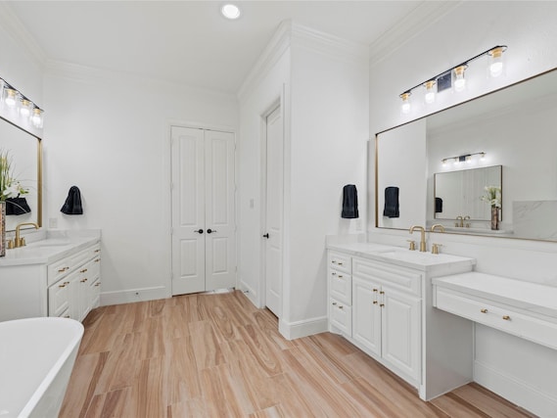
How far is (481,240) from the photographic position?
1.93 metres

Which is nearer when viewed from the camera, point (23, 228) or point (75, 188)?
point (23, 228)

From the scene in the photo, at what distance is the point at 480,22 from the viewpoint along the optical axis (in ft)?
6.32

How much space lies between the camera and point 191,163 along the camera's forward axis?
148 inches

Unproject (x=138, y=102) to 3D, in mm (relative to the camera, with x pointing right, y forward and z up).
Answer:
(-1845, 3484, 1406)

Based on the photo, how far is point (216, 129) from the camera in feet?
12.8

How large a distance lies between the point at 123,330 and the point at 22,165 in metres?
1.95

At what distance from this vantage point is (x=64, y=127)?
3.17m

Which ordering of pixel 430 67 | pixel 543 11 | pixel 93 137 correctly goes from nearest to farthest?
pixel 543 11 < pixel 430 67 < pixel 93 137

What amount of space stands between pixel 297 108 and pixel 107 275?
10.1ft

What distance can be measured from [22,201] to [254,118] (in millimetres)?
2619

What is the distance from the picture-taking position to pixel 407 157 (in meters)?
2.48

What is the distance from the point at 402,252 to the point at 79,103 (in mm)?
3989

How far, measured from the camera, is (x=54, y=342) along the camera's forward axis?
1.44 metres

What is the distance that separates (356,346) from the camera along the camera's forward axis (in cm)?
237

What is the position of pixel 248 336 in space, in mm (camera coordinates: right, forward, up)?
(-299, 2604, -1243)

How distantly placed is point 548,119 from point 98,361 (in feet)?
11.8

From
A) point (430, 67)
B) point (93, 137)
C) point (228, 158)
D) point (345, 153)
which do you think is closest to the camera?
point (430, 67)

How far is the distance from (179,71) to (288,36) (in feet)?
5.26

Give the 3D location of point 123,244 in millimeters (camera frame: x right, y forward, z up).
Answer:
(-2009, 3432, -455)

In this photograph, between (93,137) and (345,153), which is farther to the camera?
(93,137)

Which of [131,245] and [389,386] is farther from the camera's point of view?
[131,245]

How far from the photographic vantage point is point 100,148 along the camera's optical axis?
10.9ft
